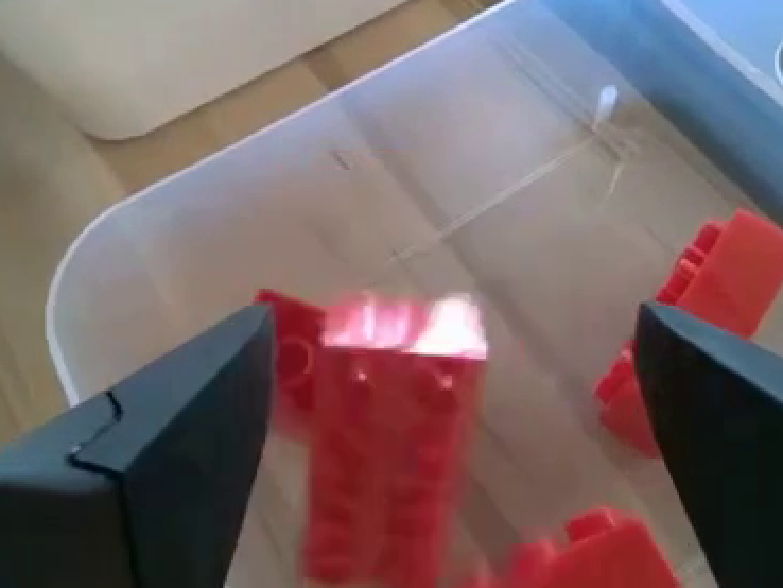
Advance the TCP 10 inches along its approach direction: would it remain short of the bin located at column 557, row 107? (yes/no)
no

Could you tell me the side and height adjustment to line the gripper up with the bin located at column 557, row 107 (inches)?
right 1.9 inches; up 0.2 inches

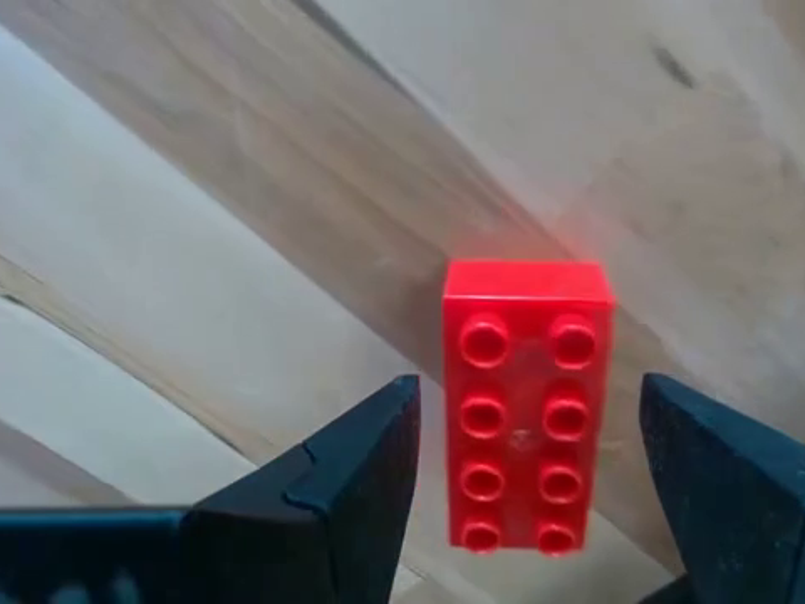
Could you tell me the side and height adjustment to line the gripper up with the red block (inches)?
left 0.1 inches; down 0.2 inches

